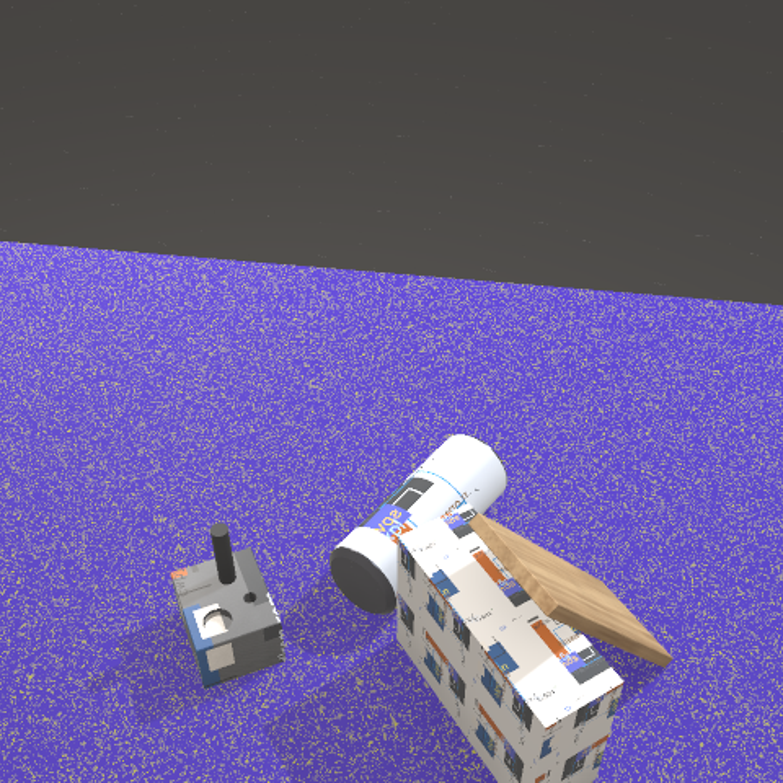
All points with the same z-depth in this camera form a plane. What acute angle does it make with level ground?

~48 degrees.

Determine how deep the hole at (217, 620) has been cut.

~0.007 meters.

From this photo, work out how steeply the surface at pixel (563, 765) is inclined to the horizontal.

~90 degrees.

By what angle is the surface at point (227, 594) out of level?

~0 degrees.

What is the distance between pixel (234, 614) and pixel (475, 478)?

~0.180 meters.

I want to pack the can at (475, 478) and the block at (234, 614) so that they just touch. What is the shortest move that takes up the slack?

~0.043 meters.

